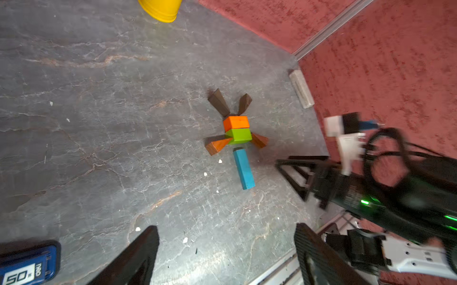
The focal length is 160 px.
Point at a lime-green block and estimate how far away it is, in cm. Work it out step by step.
Pixel: (241, 135)
Edge pixels: (225, 137), (251, 134)
Size in pixels = √((251 − 225)² + (137 − 134)²) = 26 px
Physical size ≈ 6.7 cm
Depth = focal length × physical size / size in pixels = 160 × 6.7 / 26 = 41.2 cm
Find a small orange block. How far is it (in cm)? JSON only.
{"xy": [235, 122], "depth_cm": 39.5}
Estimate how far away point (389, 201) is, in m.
0.200
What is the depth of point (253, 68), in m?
0.570
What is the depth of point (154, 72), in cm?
33.9
